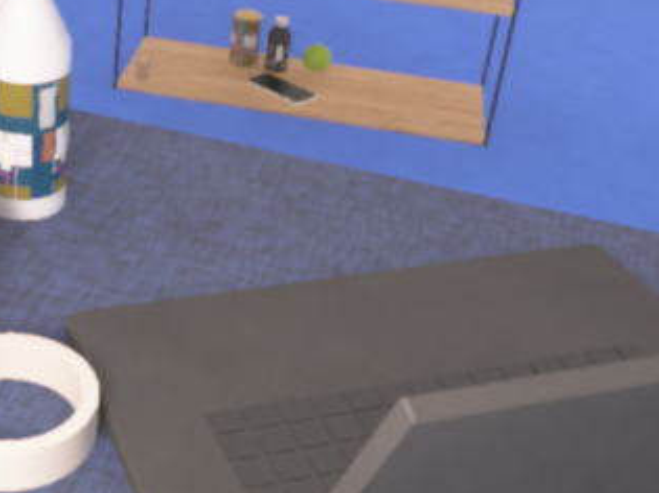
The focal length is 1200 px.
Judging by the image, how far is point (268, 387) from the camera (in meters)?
0.641

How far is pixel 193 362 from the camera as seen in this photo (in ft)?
2.127

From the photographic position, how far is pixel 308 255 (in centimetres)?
77.9

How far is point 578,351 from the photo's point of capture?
28.09 inches

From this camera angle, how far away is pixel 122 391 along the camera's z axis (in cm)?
61.8

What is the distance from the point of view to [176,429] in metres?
0.601

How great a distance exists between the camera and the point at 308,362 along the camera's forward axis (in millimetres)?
665

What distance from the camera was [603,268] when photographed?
79.6cm
